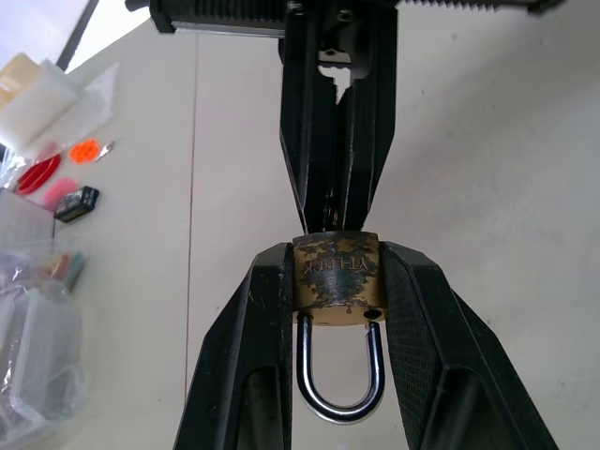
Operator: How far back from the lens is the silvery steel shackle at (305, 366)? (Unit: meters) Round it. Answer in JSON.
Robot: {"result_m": 0.09}
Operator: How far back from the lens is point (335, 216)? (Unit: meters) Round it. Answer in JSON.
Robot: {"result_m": 0.10}
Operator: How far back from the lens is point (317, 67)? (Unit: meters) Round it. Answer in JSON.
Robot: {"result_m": 0.10}
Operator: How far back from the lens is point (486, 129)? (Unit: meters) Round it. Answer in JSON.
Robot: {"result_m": 0.22}
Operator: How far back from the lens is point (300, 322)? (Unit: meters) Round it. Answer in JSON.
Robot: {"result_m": 0.09}
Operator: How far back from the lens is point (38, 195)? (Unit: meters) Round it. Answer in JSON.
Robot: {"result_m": 0.47}
